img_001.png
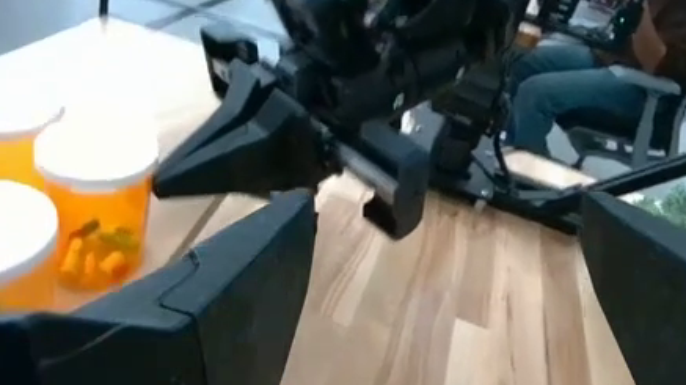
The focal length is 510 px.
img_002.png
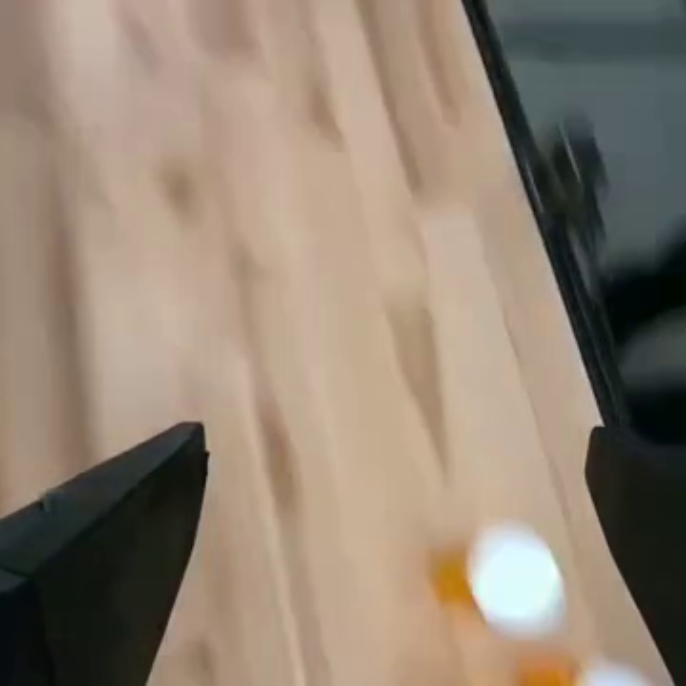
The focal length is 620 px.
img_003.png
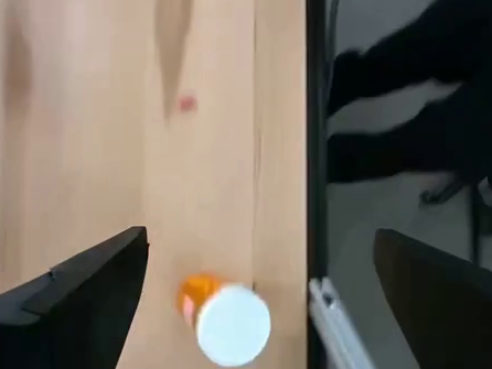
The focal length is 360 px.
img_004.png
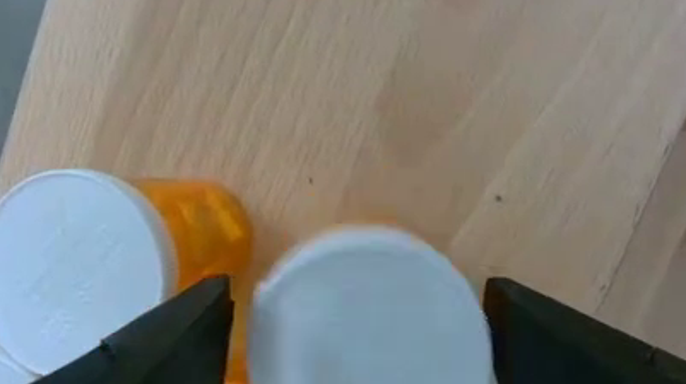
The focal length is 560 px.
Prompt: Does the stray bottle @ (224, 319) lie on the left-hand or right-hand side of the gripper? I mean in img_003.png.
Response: left

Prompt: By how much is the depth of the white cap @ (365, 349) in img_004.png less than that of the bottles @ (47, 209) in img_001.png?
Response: 8.7 centimeters

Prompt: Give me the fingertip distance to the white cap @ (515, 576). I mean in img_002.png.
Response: 23.7 centimeters

